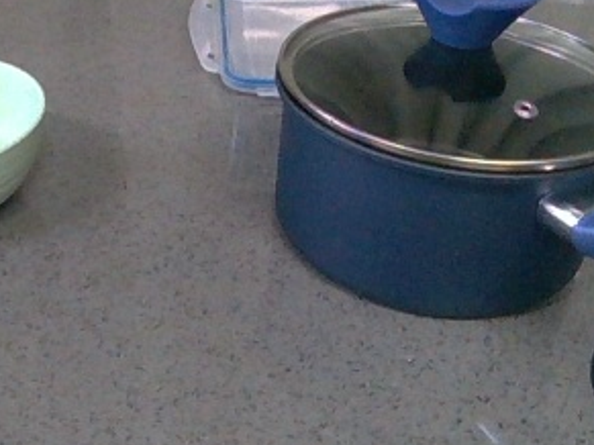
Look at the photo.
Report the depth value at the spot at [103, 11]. 26.7 in.
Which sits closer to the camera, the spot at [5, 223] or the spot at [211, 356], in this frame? The spot at [211, 356].
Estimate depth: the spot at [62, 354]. 13.8 in.
